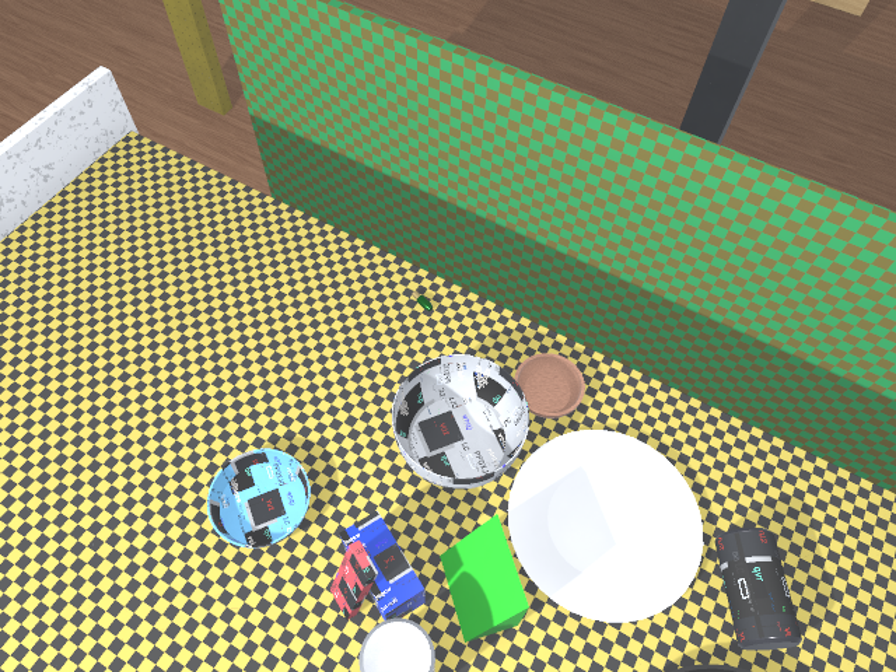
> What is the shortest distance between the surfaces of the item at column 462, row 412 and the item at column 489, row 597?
about 5 cm
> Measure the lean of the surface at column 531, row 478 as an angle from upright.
about 77°
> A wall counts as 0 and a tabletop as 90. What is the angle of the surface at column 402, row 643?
about 90°
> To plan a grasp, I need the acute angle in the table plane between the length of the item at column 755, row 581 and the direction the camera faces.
about 4°
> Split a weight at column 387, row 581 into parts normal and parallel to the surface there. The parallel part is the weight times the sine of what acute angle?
about 0°
